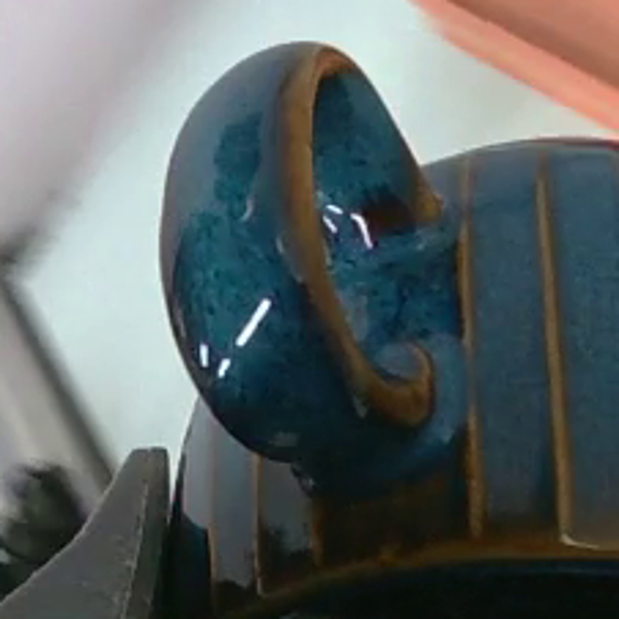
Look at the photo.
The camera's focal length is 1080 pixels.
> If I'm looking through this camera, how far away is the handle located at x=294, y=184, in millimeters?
84
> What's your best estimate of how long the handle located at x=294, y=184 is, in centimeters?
3.6
